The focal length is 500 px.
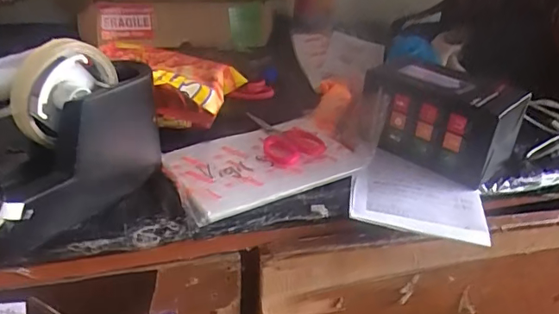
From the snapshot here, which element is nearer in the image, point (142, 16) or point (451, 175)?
point (451, 175)

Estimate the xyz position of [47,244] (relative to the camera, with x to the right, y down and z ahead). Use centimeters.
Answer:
(-17.9, 6.8, 38.6)

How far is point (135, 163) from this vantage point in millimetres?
463

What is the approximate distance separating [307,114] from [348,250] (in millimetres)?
187

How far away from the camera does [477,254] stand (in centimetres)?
49.4

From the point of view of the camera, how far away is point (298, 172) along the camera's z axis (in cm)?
48.7

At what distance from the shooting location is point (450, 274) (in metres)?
0.496

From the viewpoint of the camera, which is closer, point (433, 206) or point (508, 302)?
point (433, 206)

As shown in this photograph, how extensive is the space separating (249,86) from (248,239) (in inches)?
10.76

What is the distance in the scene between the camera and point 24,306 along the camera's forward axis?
1.312 feet

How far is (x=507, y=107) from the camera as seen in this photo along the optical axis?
1.547 feet

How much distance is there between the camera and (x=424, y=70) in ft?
1.794

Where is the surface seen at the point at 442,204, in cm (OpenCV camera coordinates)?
(15.5, 4.5, 47.5)

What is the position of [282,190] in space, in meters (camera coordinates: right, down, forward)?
(0.003, 0.031, 0.461)

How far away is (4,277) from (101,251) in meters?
0.072

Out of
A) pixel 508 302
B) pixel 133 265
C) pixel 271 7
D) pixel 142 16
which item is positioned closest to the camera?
pixel 133 265

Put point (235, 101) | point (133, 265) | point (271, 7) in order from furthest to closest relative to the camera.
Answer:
point (271, 7) > point (235, 101) > point (133, 265)

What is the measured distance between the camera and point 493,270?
0.511m

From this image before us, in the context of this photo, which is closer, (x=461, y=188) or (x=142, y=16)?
(x=461, y=188)

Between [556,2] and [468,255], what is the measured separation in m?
0.498

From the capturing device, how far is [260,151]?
1.696 ft

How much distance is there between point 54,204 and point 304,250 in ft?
0.697

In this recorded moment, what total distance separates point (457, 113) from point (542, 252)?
0.176 m
